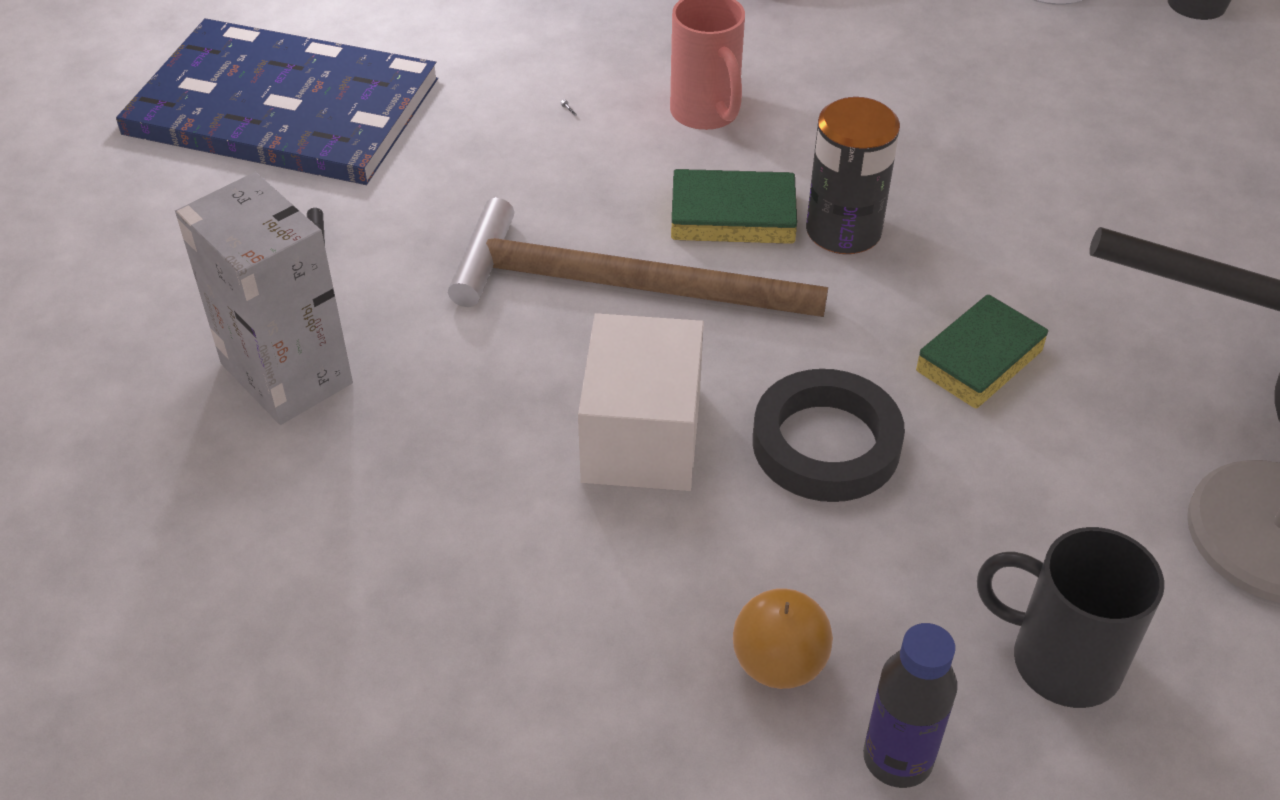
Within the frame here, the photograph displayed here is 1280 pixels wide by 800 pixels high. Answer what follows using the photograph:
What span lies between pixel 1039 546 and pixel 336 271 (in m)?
0.614

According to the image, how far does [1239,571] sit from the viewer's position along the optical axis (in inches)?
39.88

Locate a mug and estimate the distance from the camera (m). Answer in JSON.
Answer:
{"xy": [706, 62], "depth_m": 1.316}

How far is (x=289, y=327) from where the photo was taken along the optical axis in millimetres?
1066

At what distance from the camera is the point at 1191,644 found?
99.2 cm

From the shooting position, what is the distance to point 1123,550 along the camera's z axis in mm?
936

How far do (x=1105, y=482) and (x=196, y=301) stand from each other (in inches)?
29.10

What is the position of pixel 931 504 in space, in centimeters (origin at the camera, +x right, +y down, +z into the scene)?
(21.4, 7.7, 107.2)

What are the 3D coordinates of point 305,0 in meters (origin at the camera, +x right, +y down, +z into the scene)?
(-0.347, -0.414, 1.514)

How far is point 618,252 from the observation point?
1.255m

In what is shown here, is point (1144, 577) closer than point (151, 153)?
Yes

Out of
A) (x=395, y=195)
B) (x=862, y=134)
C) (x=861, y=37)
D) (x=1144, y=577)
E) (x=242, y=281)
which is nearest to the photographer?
(x=1144, y=577)

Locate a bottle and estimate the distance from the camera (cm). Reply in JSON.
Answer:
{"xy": [912, 707], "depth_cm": 85.2}

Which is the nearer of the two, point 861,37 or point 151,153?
point 151,153

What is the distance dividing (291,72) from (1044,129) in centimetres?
71.6

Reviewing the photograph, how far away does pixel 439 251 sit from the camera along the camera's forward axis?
49.42 inches

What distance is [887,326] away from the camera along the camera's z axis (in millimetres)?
1196

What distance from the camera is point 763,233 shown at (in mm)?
1254

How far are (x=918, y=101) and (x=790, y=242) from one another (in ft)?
0.814
